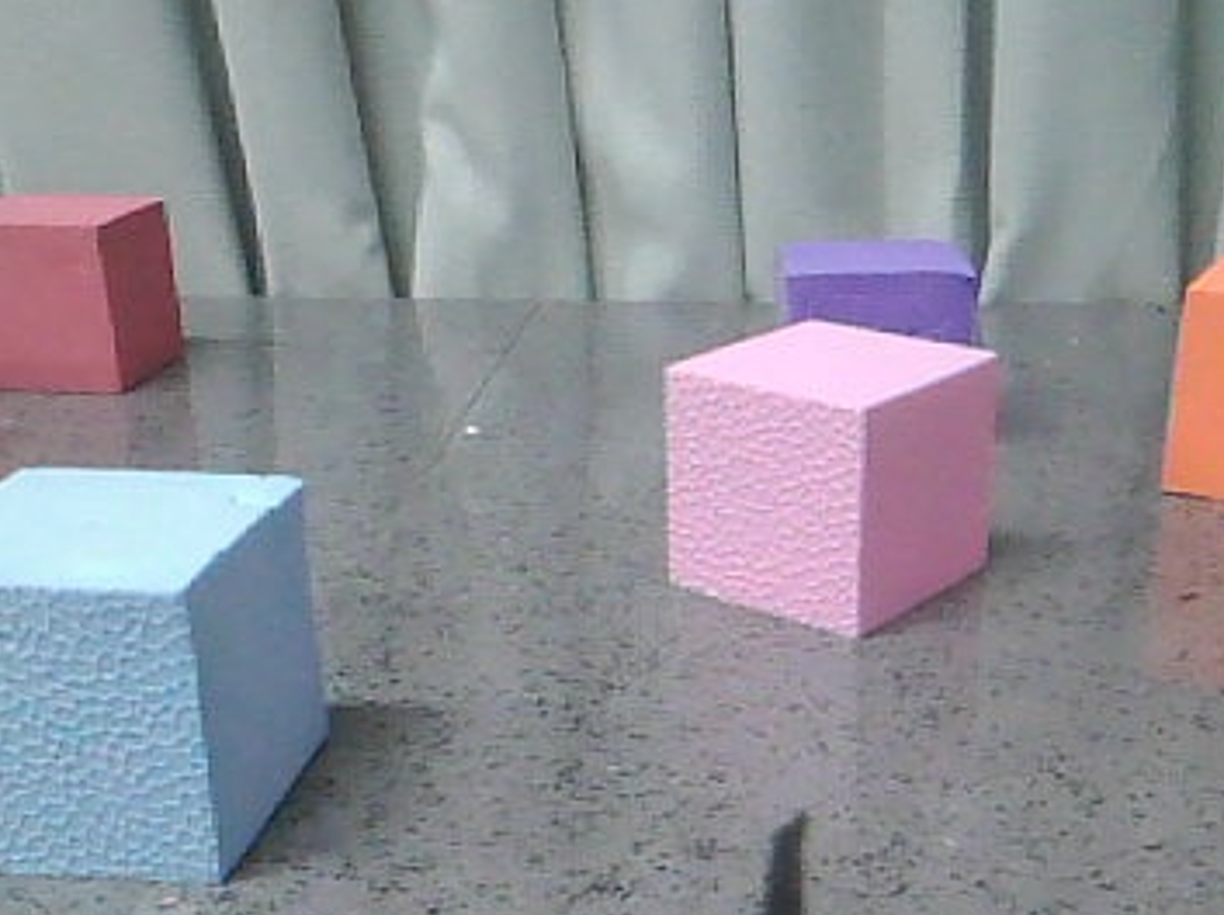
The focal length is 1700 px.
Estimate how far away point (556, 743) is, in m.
0.37
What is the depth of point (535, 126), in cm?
73.7
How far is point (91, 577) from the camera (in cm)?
30.0
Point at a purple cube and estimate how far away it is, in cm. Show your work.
Pixel: (906, 285)
Endpoints: (785, 291), (976, 291)
Size in the image = 976 - 785 = 191 px
Physical size ≈ 6.0 cm
Depth = focal length × physical size / size in the image = 1700 × 6.0 / 191 = 53.4 cm
